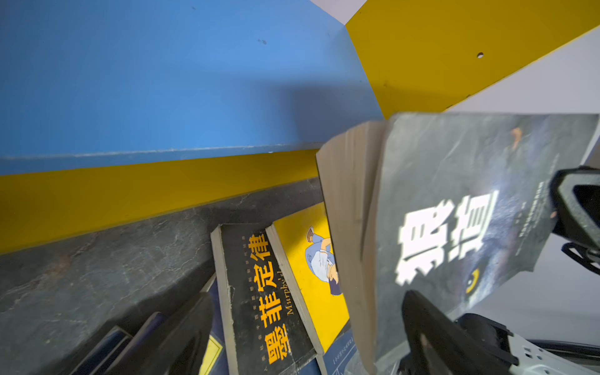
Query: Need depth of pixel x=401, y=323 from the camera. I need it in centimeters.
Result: Somewhere near 13.0 centimeters.
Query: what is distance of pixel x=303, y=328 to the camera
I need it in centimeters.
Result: Roughly 23.9 centimeters.
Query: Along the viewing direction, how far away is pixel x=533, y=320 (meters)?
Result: It's about 0.571 meters away.
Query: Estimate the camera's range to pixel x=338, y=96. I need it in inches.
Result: Close to 10.0 inches.
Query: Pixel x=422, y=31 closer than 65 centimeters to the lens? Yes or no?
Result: yes
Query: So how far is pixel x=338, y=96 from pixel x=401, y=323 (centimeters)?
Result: The distance is about 21.8 centimeters.
